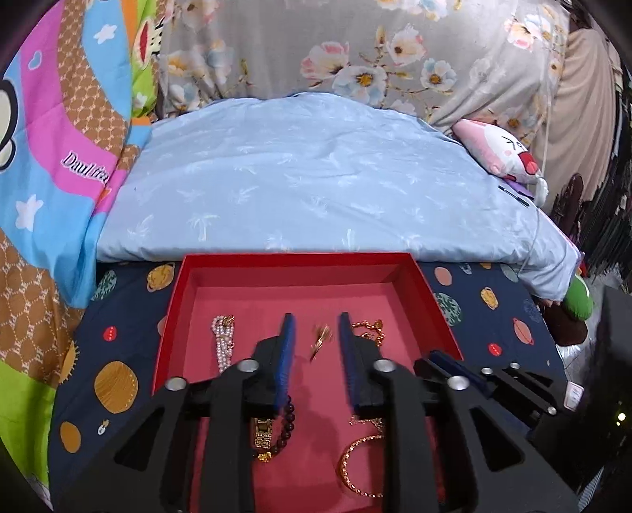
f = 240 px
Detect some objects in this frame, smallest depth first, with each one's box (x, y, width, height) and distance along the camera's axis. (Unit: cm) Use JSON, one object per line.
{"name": "black bead bracelet", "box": [252, 395, 43, 67], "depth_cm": 13.3}
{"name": "gold chain bracelet", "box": [351, 319, 33, 29], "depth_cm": 23.6}
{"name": "red box", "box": [153, 253, 309, 260], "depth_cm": 25.0}
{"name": "pink plush pillow", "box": [452, 119, 96, 87], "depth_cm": 68.0}

